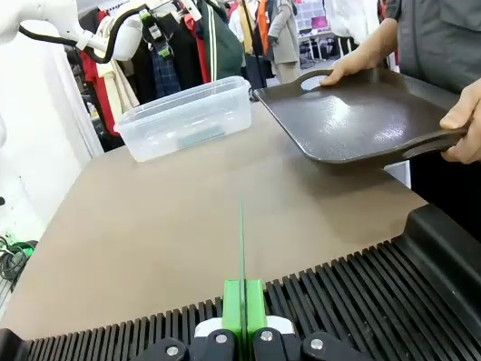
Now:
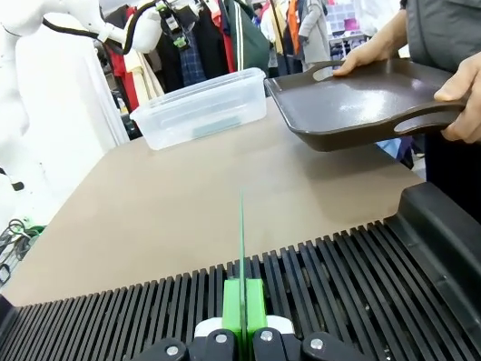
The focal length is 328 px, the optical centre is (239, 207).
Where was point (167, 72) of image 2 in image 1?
[139, 76]
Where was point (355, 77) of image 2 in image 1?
[342, 88]
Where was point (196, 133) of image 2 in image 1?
[181, 143]
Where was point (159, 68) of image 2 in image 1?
[131, 73]
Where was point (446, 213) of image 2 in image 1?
[450, 233]
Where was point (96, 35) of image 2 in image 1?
[75, 43]
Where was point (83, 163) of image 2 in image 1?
[57, 171]
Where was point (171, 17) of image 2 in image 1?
[154, 26]
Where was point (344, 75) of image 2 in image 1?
[331, 85]
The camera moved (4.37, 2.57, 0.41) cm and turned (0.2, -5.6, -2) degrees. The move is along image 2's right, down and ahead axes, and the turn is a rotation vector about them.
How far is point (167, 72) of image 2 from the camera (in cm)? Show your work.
Same point in image 1: (139, 76)
Lens distortion: too large to triangulate
Depth ≈ 180.0 cm
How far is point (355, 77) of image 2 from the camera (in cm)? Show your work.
Same point in image 1: (342, 88)
Lens distortion: too large to triangulate
Depth ≈ 56.7 cm
